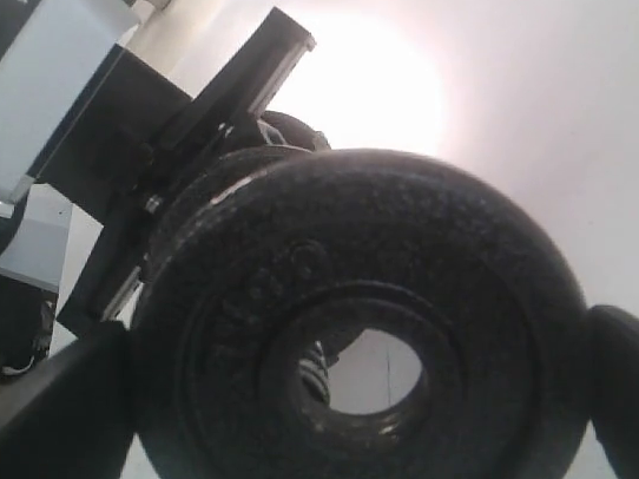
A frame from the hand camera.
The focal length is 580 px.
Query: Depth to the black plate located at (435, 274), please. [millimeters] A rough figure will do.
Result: Roughly 93 mm.
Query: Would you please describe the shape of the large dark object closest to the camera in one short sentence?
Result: It is a thick, round ring with a hole through its centre.
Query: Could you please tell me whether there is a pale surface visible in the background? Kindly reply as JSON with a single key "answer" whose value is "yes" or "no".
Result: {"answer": "yes"}
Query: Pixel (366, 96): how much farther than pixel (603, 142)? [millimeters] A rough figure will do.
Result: Roughly 167 mm.
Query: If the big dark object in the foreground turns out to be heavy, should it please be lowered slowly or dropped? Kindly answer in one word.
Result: Slowly
